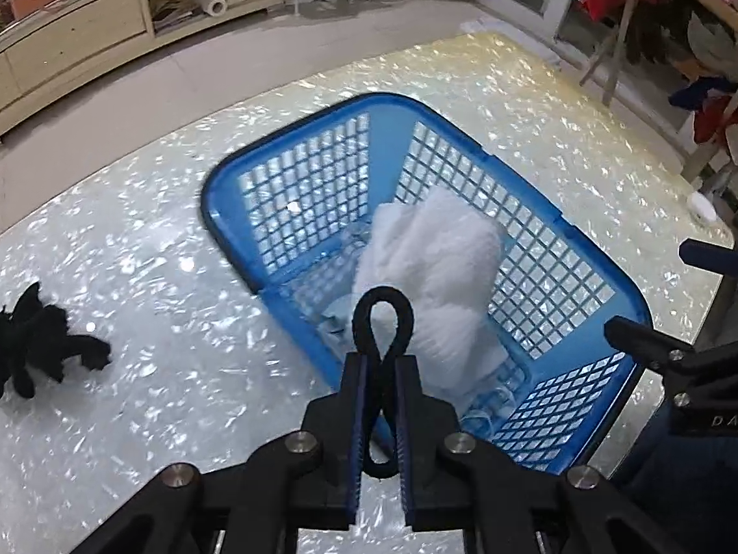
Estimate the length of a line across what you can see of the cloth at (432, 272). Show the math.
True size ≈ 14.7 cm
Edges: (379, 206), (504, 360)
Size in pixels = √((504 - 379)² + (360 - 206)²) = 198 px
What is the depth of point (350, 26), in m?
1.425
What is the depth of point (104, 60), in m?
1.054
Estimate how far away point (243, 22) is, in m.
1.372
